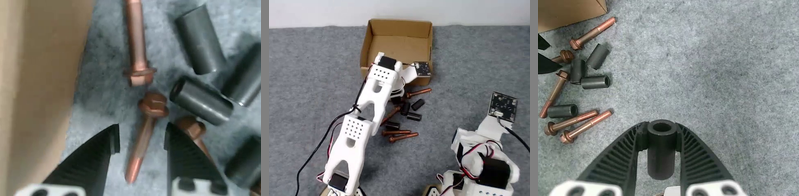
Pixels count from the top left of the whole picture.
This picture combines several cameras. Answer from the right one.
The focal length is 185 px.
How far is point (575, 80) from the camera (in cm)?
25.5
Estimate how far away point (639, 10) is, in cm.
27.7
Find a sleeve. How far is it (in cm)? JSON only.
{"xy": [660, 155], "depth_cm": 12.4}
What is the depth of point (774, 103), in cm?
24.2
